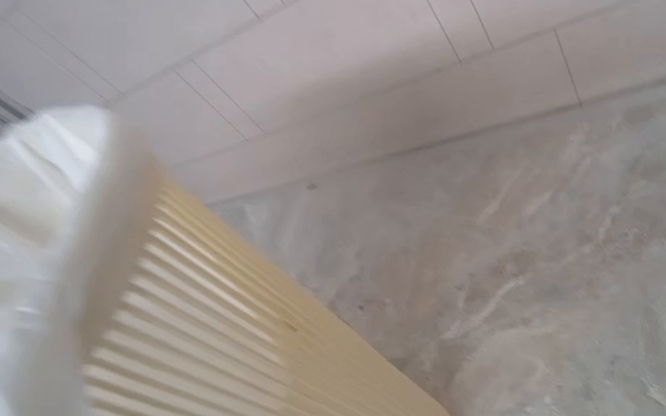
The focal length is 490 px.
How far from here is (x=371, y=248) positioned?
0.549m

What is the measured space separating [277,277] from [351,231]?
13.38 inches

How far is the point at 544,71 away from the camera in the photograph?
463mm

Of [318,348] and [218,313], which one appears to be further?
[318,348]

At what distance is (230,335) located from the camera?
21.4 cm

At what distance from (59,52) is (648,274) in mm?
684

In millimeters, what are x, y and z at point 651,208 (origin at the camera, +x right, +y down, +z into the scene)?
(254, -1, 346)

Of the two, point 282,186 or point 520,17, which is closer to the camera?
point 520,17

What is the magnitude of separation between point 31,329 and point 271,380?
0.102 metres

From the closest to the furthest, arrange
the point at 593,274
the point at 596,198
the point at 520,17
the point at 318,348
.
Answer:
the point at 318,348
the point at 593,274
the point at 596,198
the point at 520,17

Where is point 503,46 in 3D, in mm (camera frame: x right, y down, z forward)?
(167, -144, 459)

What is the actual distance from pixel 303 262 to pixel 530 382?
13.42 inches

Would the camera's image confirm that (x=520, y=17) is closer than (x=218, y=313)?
No

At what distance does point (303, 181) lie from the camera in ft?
2.385

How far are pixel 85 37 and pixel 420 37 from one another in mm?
391

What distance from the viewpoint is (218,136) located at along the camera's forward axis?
71.1 cm

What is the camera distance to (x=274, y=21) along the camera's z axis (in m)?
0.529

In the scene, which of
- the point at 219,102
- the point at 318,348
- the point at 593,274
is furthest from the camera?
the point at 219,102

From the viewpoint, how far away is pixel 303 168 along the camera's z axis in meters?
0.713

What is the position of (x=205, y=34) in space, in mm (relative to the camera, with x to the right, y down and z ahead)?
(-126, -168, 574)

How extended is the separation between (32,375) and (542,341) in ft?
1.058

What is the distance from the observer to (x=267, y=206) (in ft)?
2.460

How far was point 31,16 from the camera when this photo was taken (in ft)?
2.100
